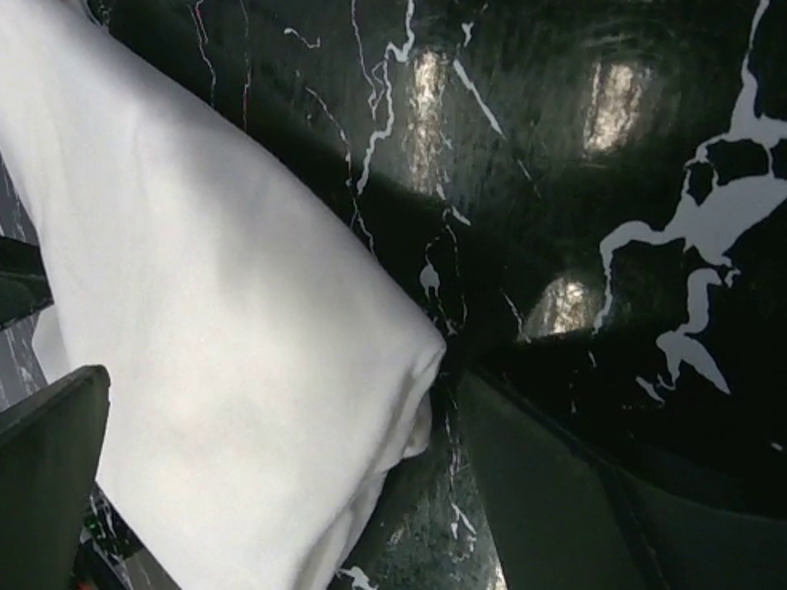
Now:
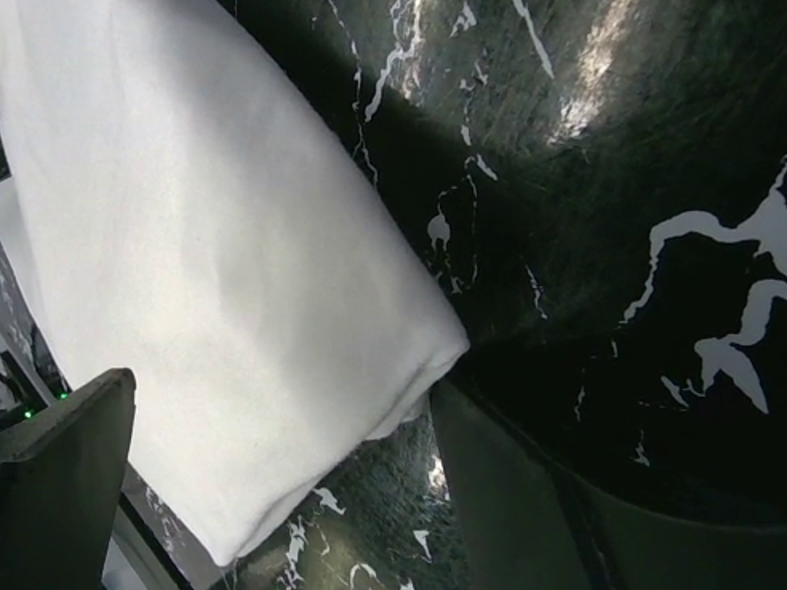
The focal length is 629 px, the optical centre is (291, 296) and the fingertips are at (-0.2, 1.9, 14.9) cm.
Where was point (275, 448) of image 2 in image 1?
[297, 497]
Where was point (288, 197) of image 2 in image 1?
[284, 249]
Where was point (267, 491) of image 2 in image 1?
[295, 548]
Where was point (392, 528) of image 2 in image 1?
out of view
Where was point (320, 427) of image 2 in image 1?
[334, 459]
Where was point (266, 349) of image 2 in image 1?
[281, 396]
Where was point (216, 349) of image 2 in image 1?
[237, 412]
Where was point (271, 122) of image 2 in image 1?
[266, 193]
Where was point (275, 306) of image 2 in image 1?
[284, 350]
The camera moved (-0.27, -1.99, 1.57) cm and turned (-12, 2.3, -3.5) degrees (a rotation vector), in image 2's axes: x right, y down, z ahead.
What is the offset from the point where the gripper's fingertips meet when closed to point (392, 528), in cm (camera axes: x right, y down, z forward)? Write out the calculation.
In image 1: out of view, so can't triangulate
Depth by eye ≈ 20.1 cm
Right of the camera = (x - centre x) * depth / focal length = (392 - 291) * 20.1 / 629 = 3.2 cm
Down from the camera = (y - centre y) * depth / focal length = (528 - 296) * 20.1 / 629 = 7.4 cm
From the fingertips = (right, down, depth) - fingertips = (3.2, 7.4, 20.1) - (-0.2, 1.9, 14.9) = (3.4, 5.5, 5.2) cm
Is that point where the fingertips would close? no
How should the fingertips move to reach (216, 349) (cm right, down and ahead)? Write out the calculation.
In image 1: (237, 412)
Lens distortion: small
Corrected for the turn = (237, 412) rotated by (12, -2.3, 3.5) degrees = (210, 275)
Shift in y = 275 - 349 = -74 px
Pixels from centre = 275 - 296 = -21 px
Depth = (focal length * move down - pixels from centre * move ahead) / shift = (629 * (-1.99) - (-21) * 1.57) / (-74) = (-1251.71 - (-32.97)) / (-74) = -1218.74 / (-74) = 16.5 cm
Right of the camera = (x - centre x) * depth / focal length = (216 - 291) * 16.5 / 629 = -2.0 cm
Down from the camera = (y - centre y) * depth / focal length = (349 - 296) * 16.5 / 629 = 1.4 cm
From the fingertips = (right, down, depth) - fingertips = (-2.0, 1.4, 16.5) - (-0.2, 1.9, 14.9) = (-1.8, -0.5, 1.6) cm
Is that point where the fingertips would close? maybe
